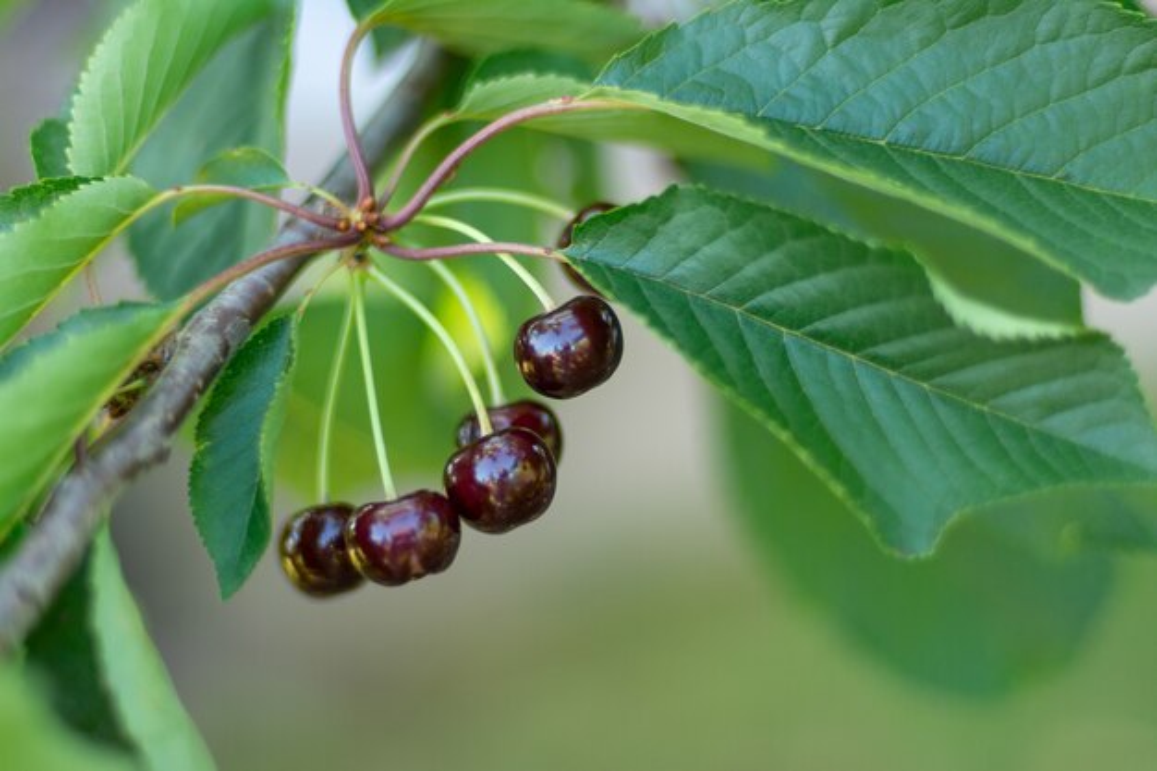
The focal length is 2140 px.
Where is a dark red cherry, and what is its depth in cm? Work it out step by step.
Pixel: (403, 538)
Endpoints: (350, 551), (457, 524)
Size in pixels = sqrt((457 - 350)^2 + (551 - 524)^2) = 110 px
Real size ≈ 1.9 cm
Distance from the camera = focal length * real size / size in pixels = 2140 * 1.9 / 110 = 37.0 cm
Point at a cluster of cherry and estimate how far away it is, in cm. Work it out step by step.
Pixel: (474, 470)
Endpoints: (307, 592), (618, 322)
Size in pixels = sqrt((618 - 307)^2 + (592 - 322)^2) = 412 px
Real size ≈ 7.2 cm
Distance from the camera = focal length * real size / size in pixels = 2140 * 7.2 / 412 = 37.4 cm
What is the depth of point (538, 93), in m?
0.379
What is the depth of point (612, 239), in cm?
36.5
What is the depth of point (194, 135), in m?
0.502
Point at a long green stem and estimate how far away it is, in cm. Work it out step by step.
Pixel: (372, 387)
Endpoints: (355, 278), (389, 500)
Size in pixels = sqrt((389 - 355)^2 + (500 - 278)^2) = 225 px
Real size ≈ 4.2 cm
Distance from the camera = focal length * real size / size in pixels = 2140 * 4.2 / 225 = 39.9 cm
